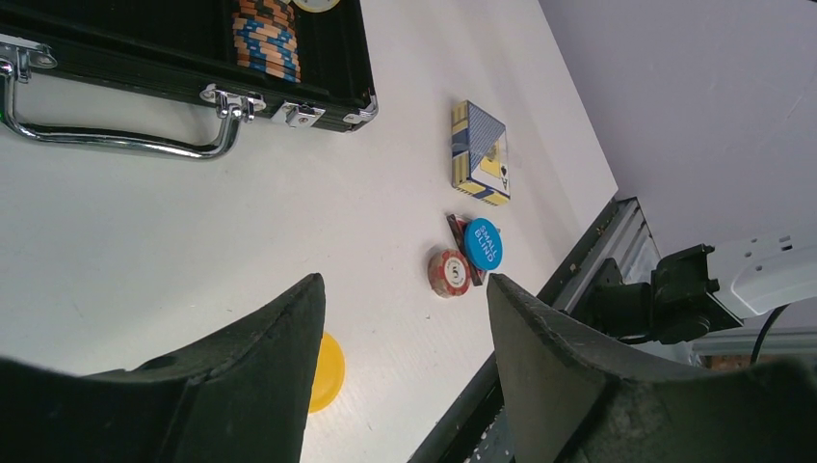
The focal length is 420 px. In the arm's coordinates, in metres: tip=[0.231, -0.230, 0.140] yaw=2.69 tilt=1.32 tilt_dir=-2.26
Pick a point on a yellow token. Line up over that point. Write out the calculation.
Yellow token: at (330, 370)
Spot straight below the gripper: (256, 322)
Error right in the picture: about 0.050 m
Error up in the picture: about -0.027 m
Picture right, in the arm's axes = (cos(yaw), sin(yaw)) = (cos(2.69), sin(2.69)) = (-0.900, 0.436)
Picture up, in the arm's axes = (-sin(yaw), cos(yaw)) = (-0.436, -0.900)
Move = error right * picture right + error up * picture up = 0.050 * (-0.900, 0.436) + (-0.027) * (-0.436, -0.900) = (-0.033, 0.046) m
Goal = tip + move = (0.231, -0.230) + (-0.033, 0.046) = (0.198, -0.184) m
Length of the move = sqrt((-0.033)^2 + 0.046^2) = 0.057 m
Lined up before moving (within 0.02 m)? 0.057 >= 0.02, so no
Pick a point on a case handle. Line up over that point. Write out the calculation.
Case handle: at (24, 53)
Spot straight below the gripper: (256, 322)
Error right in the picture: about -0.125 m
Error up in the picture: about 0.096 m
Picture right, in the arm's axes = (cos(yaw), sin(yaw)) = (cos(2.69), sin(2.69)) = (-0.900, 0.436)
Picture up, in the arm's axes = (-sin(yaw), cos(yaw)) = (-0.436, -0.900)
Move = error right * picture right + error up * picture up = -0.125 * (-0.900, 0.436) + 0.096 * (-0.436, -0.900) = (0.071, -0.141) m
Goal = tip + move = (0.231, -0.230) + (0.071, -0.141) = (0.302, -0.371) m
Length of the move = sqrt(0.071^2 + (-0.141)^2) = 0.158 m
Lined up before moving (within 0.02 m)? 0.158 >= 0.02, so no
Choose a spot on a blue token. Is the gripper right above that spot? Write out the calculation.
Blue token: at (484, 240)
Spot straight below the gripper: (256, 322)
Error right in the picture: about 0.199 m
Error up in the picture: about 0.090 m
Picture right, in the arm's axes = (cos(yaw), sin(yaw)) = (cos(2.69), sin(2.69)) = (-0.900, 0.436)
Picture up, in the arm's axes = (-sin(yaw), cos(yaw)) = (-0.436, -0.900)
Move = error right * picture right + error up * picture up = 0.199 * (-0.900, 0.436) + 0.090 * (-0.436, -0.900) = (-0.218, 0.006) m
Goal = tip + move = (0.231, -0.230) + (-0.218, 0.006) = (0.013, -0.224) m
Length of the move = sqrt((-0.218)^2 + 0.006^2) = 0.218 m
Lined up (within 0.02 m)? 0.218 >= 0.02, so no
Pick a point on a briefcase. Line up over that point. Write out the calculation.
Briefcase: at (100, 36)
Spot straight below the gripper: (256, 322)
Error right in the picture: about -0.105 m
Error up in the picture: about 0.114 m
Picture right, in the arm's axes = (cos(yaw), sin(yaw)) = (cos(2.69), sin(2.69)) = (-0.900, 0.436)
Picture up, in the arm's axes = (-sin(yaw), cos(yaw)) = (-0.436, -0.900)
Move = error right * picture right + error up * picture up = -0.105 * (-0.900, 0.436) + 0.114 * (-0.436, -0.900) = (0.045, -0.148) m
Goal = tip + move = (0.231, -0.230) + (0.045, -0.148) = (0.276, -0.378) m
Length of the move = sqrt(0.045^2 + (-0.148)^2) = 0.155 m
Lined up before moving (within 0.02 m)? 0.155 >= 0.02, so no
